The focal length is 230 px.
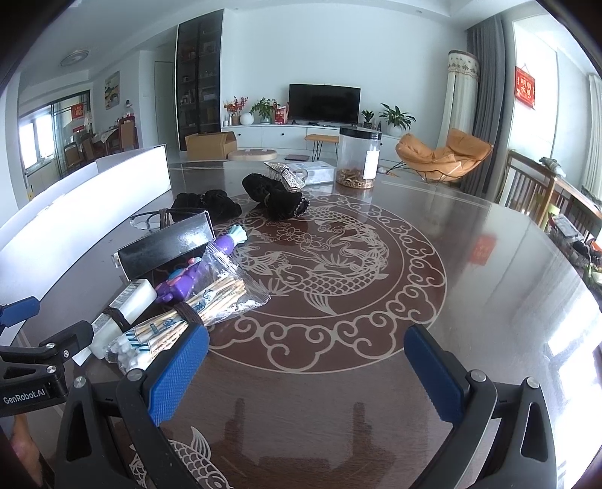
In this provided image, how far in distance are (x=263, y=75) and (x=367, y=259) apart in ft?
10.97

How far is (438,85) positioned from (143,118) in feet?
15.78

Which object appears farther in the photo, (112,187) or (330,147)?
(330,147)

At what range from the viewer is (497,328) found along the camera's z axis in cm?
17.4

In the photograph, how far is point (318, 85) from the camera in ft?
7.61

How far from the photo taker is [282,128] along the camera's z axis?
2.59 metres

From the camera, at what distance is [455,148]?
69.76 inches

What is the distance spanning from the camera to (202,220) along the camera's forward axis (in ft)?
0.67

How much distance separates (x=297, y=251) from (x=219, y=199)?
13.5 centimetres

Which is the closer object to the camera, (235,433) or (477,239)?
(235,433)

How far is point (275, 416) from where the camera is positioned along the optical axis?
0.408 ft

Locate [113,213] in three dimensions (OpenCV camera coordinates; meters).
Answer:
(-0.333, -0.077, 0.295)

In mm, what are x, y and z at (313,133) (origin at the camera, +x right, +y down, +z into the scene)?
(104, -1526, 2554)

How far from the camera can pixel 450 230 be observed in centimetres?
33.4

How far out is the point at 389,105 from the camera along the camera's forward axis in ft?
7.59

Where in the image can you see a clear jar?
(358, 156)

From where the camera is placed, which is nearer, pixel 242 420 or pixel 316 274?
pixel 242 420

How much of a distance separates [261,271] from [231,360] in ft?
0.34
